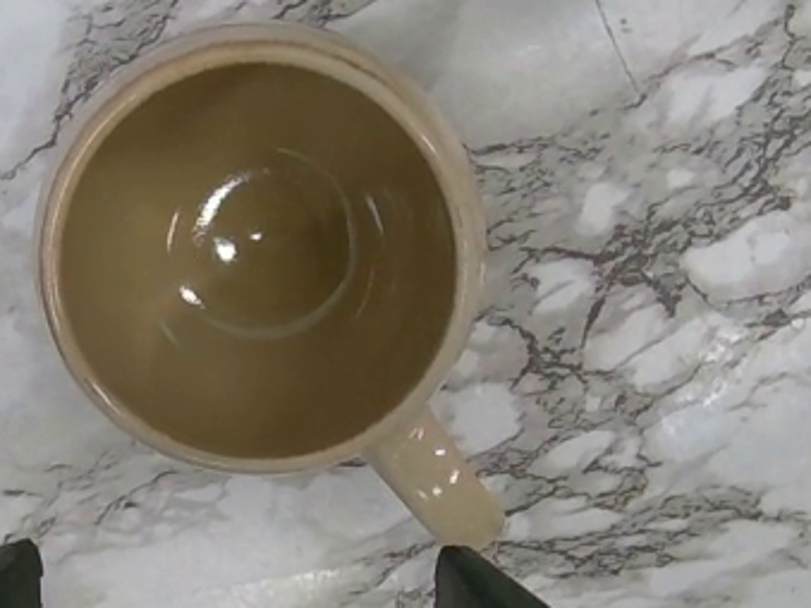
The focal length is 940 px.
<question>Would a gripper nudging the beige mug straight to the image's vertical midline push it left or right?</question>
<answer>right</answer>
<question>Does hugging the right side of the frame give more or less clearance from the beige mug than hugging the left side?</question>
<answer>more</answer>
